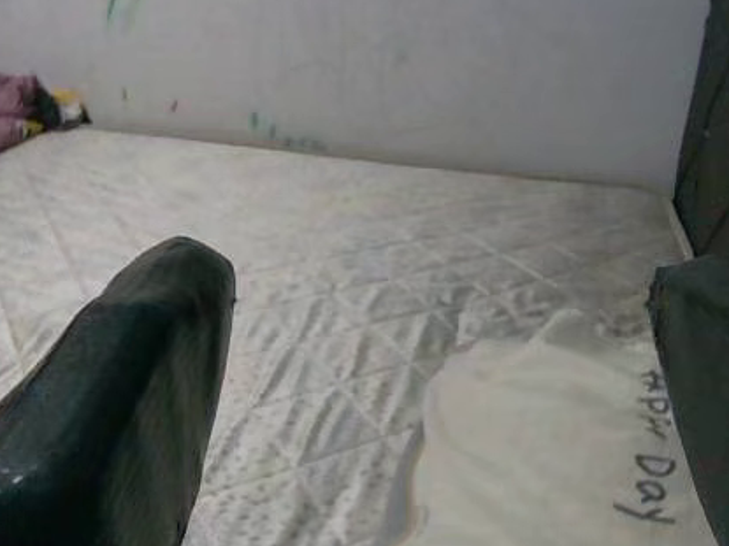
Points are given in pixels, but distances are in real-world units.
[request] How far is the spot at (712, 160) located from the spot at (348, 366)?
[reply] Around 63.6 cm
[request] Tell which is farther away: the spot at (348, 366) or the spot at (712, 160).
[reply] The spot at (712, 160)
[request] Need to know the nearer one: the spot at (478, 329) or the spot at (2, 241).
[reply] The spot at (478, 329)
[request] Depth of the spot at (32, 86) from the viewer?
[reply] Around 152.8 cm
